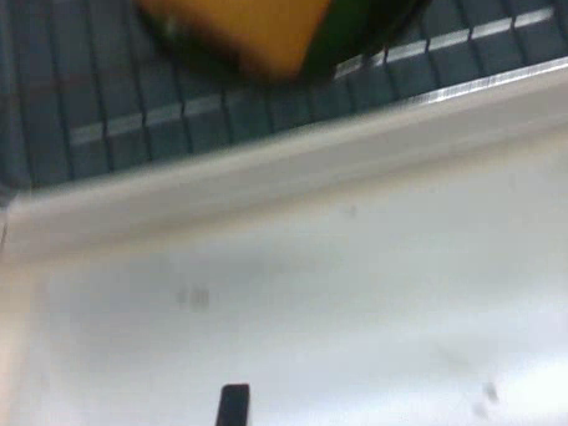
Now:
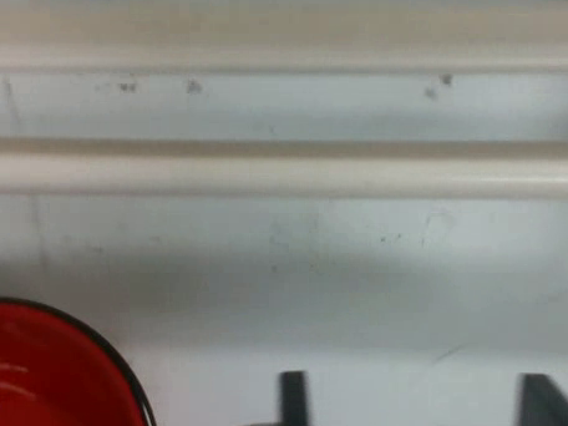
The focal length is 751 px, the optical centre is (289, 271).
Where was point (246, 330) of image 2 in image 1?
out of view
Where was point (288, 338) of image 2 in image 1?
out of view
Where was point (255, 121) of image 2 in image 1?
out of view
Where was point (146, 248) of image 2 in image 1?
out of view
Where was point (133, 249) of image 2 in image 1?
out of view
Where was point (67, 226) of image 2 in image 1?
out of view
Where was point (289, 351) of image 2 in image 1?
out of view
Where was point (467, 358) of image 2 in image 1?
out of view
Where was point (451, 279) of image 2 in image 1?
out of view
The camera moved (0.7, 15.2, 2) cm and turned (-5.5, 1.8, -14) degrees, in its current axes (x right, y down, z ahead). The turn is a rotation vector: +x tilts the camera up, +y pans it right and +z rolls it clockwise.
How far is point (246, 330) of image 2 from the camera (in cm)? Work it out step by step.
In image 1: out of view, so can't triangulate
Depth by eye ≈ 39.8 cm
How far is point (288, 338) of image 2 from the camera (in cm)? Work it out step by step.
In image 1: out of view, so can't triangulate
Depth by eye ≈ 39.8 cm
